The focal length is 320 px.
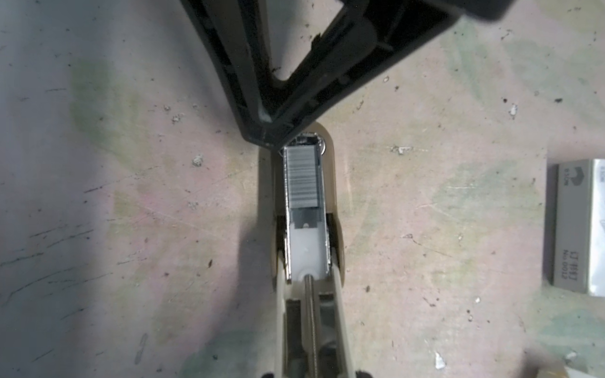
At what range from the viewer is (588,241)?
0.13m

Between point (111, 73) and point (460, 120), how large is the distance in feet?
0.52

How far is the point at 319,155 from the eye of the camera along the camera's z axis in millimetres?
130

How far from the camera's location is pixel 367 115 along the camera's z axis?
146 millimetres

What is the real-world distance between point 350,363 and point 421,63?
124 millimetres

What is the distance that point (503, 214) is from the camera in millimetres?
145

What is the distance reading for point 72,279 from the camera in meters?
0.14

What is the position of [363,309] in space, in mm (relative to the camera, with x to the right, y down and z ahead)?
(27, 50, 141)

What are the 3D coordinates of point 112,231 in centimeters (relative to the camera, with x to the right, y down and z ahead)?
(-8.1, 1.7, 14.1)

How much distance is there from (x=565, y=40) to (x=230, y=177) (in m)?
0.17

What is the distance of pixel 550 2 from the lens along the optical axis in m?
0.15

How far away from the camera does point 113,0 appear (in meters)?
0.15

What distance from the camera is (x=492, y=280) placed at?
14.3 cm

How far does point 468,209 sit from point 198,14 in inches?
5.13
